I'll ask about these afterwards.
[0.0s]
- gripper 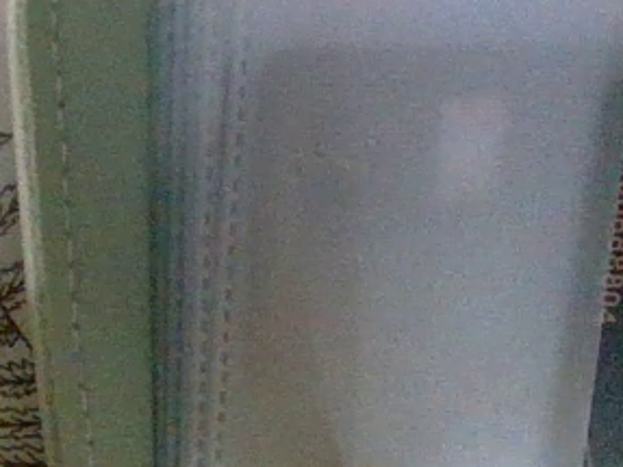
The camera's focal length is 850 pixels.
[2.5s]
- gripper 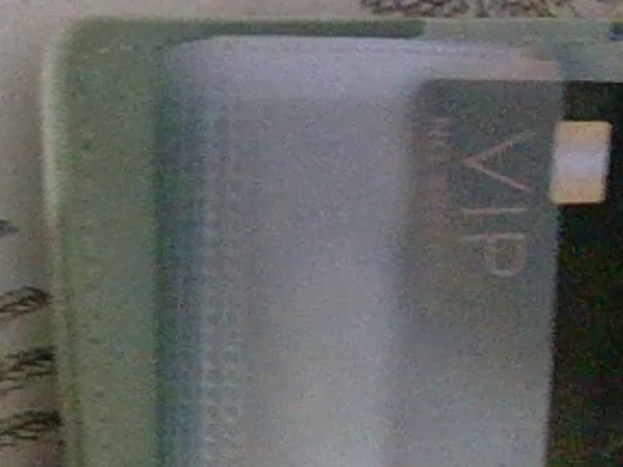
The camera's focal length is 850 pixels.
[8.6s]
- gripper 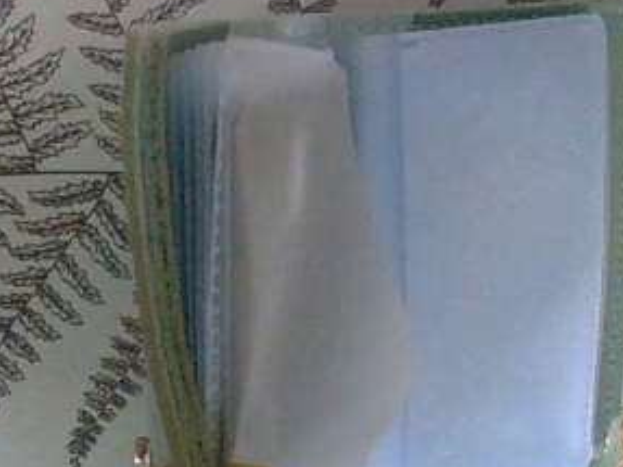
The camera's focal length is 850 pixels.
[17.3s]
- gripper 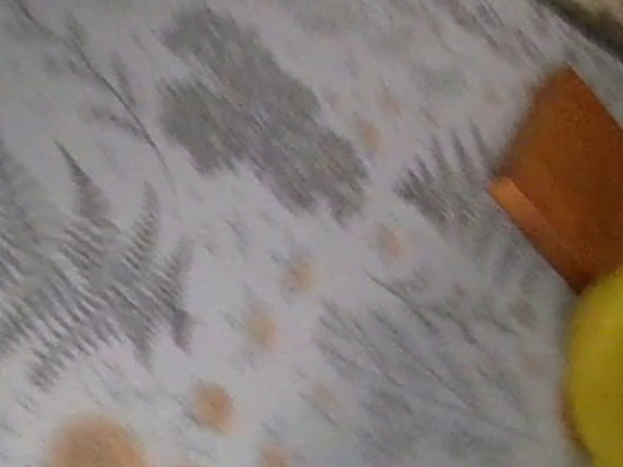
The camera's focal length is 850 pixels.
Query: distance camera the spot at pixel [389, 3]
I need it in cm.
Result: Depth: 49.6 centimetres.
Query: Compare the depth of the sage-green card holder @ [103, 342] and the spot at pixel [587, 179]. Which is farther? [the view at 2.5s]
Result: The more distant is the spot at pixel [587, 179].
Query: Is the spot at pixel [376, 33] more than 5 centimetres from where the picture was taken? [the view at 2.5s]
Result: yes
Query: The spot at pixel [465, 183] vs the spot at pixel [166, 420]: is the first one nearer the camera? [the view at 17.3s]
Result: no
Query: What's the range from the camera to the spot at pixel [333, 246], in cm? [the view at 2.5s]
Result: Around 10.3 centimetres.
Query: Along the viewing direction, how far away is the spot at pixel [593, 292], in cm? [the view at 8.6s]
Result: The spot at pixel [593, 292] sits about 18.2 centimetres away.
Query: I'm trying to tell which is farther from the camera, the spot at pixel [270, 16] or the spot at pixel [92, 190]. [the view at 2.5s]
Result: I'd go with the spot at pixel [270, 16].
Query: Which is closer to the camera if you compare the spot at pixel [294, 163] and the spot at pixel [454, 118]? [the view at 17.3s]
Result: Closer: the spot at pixel [294, 163]
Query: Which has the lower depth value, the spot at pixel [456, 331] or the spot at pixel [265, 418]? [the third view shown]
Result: The spot at pixel [265, 418] is closer to the camera.
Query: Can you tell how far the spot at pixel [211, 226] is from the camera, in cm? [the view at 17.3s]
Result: Around 37.1 centimetres.
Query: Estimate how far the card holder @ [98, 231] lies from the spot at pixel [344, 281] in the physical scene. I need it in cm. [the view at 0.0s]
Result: roughly 2.5 centimetres
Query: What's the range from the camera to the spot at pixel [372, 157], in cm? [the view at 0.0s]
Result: Approximately 8.2 centimetres.
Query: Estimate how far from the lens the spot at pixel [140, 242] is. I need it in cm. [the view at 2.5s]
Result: I'd estimate 8.9 centimetres.
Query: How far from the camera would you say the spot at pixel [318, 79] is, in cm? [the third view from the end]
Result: Approximately 9.9 centimetres.
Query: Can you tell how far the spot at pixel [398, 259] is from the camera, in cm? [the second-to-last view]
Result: About 15.1 centimetres.
